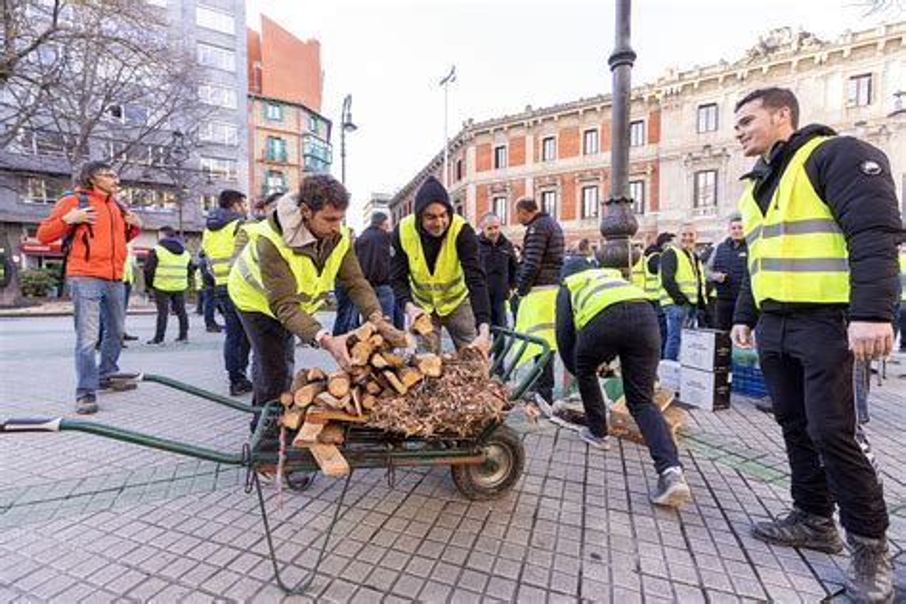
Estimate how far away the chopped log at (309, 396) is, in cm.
211.3
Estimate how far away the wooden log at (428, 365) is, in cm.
230.9
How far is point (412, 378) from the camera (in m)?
2.24
